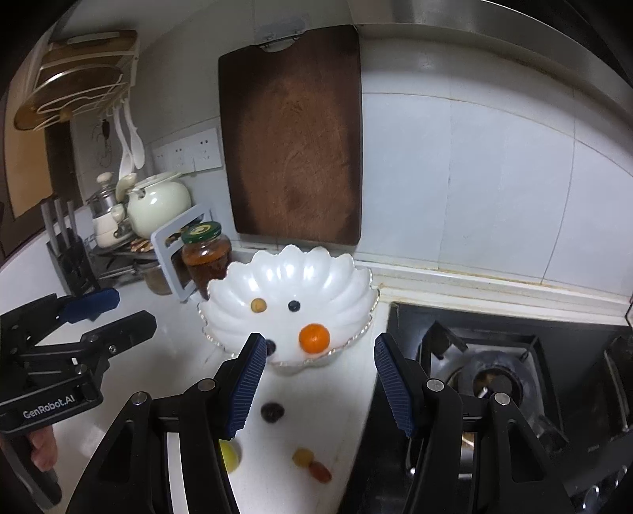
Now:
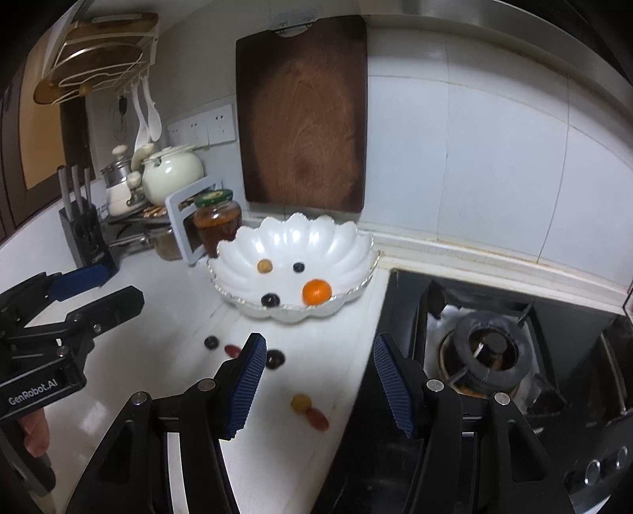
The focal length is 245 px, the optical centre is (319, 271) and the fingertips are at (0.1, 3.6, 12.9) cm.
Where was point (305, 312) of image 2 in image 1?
[303, 366]
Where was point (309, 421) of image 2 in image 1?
[311, 474]
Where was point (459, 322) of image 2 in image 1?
[464, 366]
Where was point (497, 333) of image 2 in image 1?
[502, 374]
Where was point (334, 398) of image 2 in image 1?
[336, 449]
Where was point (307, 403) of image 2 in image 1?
[309, 457]
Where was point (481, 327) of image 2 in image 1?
[486, 369]
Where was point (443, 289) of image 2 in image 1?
[447, 331]
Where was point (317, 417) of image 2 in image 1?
[320, 470]
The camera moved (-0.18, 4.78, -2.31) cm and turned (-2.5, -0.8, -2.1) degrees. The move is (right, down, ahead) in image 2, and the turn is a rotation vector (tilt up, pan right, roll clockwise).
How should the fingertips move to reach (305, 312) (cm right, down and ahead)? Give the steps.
Same point in image 1: (303, 366)
Lens distortion: too large to triangulate
Depth: about 30.4 cm
Right of the camera = (x - centre x) * depth / focal length = (305 - 319) * 30.4 / 245 = -1.7 cm
Down from the camera = (y - centre y) * depth / focal length = (312 - 271) * 30.4 / 245 = 5.1 cm
From the fingertips = (right, down, depth) - fingertips = (-1.7, 5.1, 30.4) - (0.1, 3.6, 12.9) = (-1.8, 1.5, 17.5) cm
Between the fingers? no
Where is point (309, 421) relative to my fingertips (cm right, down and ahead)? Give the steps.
Same point in image 1: (311, 474)
Lens distortion: too large to triangulate
Depth: about 23.3 cm
Right of the camera: about -1.2 cm
Down from the camera: about 16.5 cm
From the fingertips = (right, down, depth) - fingertips = (-1.2, 16.5, 23.3) - (0.1, 3.6, 12.9) = (-1.3, 12.9, 10.4) cm
Between the fingers? no
